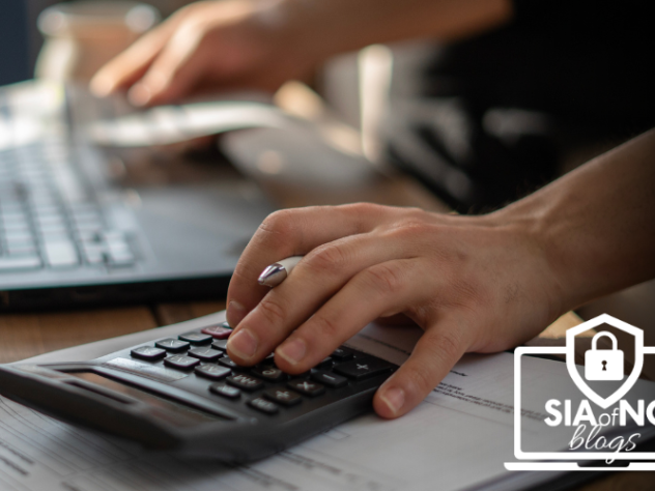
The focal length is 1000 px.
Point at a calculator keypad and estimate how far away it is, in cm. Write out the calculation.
Pixel: (259, 375)
Endpoints: (125, 354), (397, 367)
Apparent size = √((397 - 125)² + (367 - 354)²) = 272 px
True size ≈ 10.7 cm
Depth = focal length × true size / apparent size = 1000 × 10.7 / 272 = 39.3 cm
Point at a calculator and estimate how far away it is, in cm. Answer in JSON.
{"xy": [199, 396], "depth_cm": 37.1}
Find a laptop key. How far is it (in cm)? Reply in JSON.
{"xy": [5, 263], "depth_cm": 52.5}
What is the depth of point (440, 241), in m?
0.445
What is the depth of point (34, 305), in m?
0.510
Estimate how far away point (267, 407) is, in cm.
36.4
